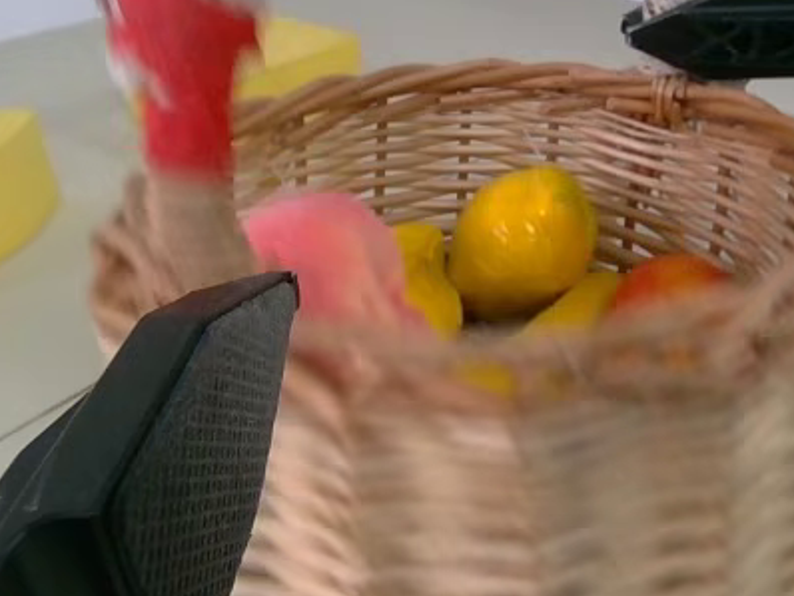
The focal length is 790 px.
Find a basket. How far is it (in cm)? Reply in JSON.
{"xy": [601, 541], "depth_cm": 14.7}
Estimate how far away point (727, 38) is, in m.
0.25
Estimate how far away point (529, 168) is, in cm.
28.5
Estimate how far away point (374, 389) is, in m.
0.13
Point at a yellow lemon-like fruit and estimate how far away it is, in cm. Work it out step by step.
Position in the image: (521, 250)
Endpoints: (453, 280), (589, 201)
Apparent size = √((589 − 453)² + (280 − 201)²) = 157 px
True size ≈ 5.6 cm
Distance from the camera = focal length × true size ÷ apparent size = 790 × 5.6 ÷ 157 = 28.2 cm
